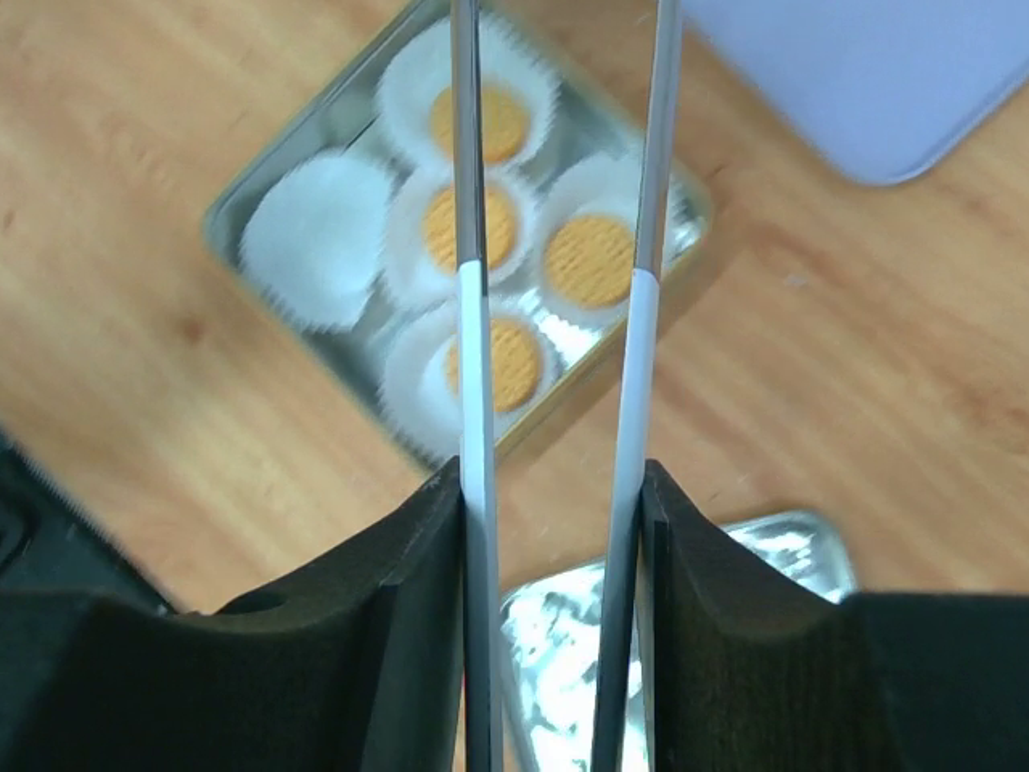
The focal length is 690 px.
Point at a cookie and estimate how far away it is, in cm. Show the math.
Position in the image: (589, 253)
Opposite edges: (590, 214), (590, 307)
Size in pixels = 307 - 214 = 93 px
Physical size ~ 4.8 cm
Distance = focal length * physical size / size in pixels = 690 * 4.8 / 93 = 35.6 cm
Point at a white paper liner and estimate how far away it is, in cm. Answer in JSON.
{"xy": [418, 402], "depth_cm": 35.3}
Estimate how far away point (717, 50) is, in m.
0.367
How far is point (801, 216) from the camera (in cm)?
36.2
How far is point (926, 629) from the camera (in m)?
0.033
